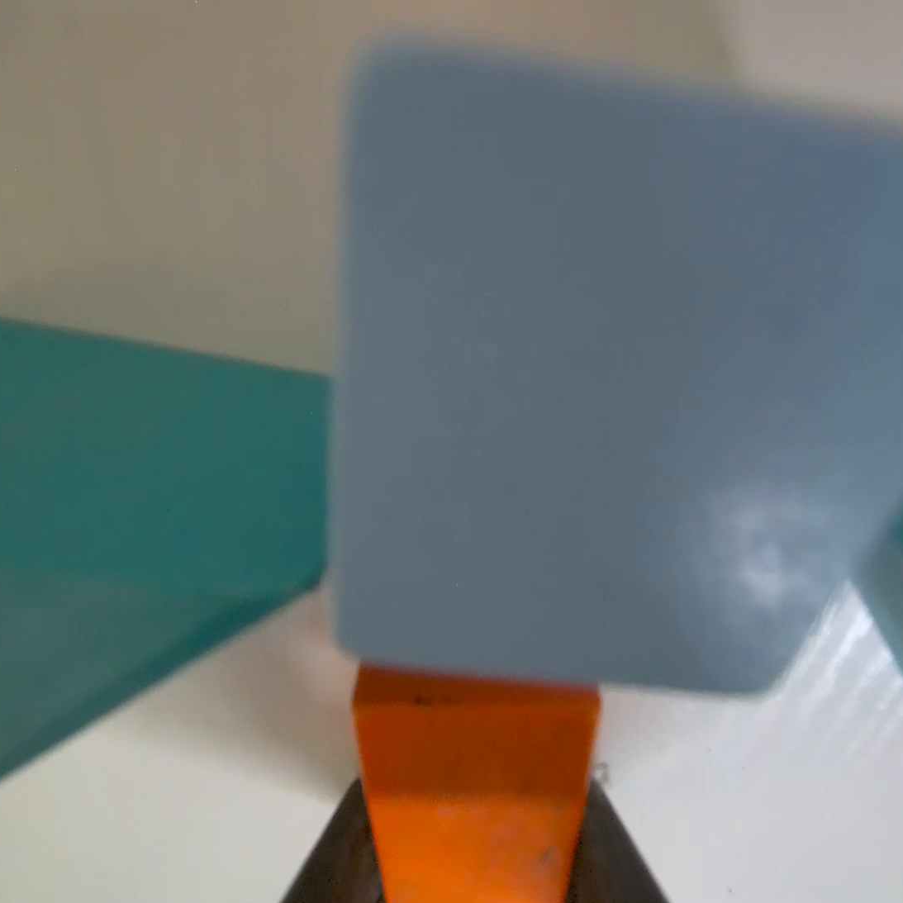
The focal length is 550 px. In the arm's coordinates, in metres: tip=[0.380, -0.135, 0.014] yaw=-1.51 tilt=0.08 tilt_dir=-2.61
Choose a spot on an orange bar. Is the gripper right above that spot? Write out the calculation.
Orange bar: at (458, 890)
Where the gripper would land: (476, 806)
Error right in the image ≈ -0.003 m
Error up in the image ≈ 0.004 m
Image right, in the arm's axes = (cos(yaw), sin(yaw)) = (cos(-1.51), sin(-1.51)) = (0.061, -0.998)
Image up, in the arm's axes = (-sin(yaw), cos(yaw)) = (0.998, 0.061)
Move = error right * image right + error up * image up = -0.003 * (0.061, -0.998) + 0.004 * (0.998, 0.061) = (0.004, 0.003) m
Goal = tip + move = (0.380, -0.135) + (0.004, 0.003) = (0.384, -0.132) m
Distance to move = sqrt(0.004^2 + 0.003^2) = 0.005 m
Lined up (within 0.02 m)? 0.005 < 0.02, so yes
